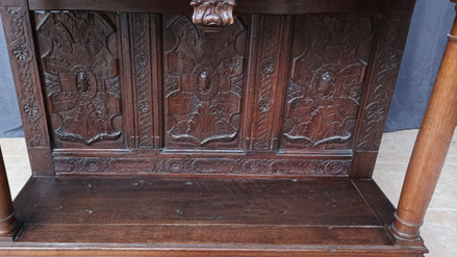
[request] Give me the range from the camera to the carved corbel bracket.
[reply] 3.9 feet
